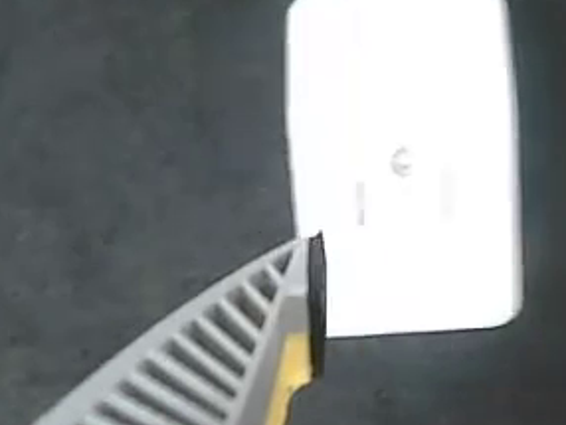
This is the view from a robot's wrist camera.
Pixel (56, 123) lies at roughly 14.6 cm from the camera.
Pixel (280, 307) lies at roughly 11.2 cm from the camera.
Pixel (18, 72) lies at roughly 14.4 cm from the camera.
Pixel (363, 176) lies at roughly 13.6 cm from the camera.
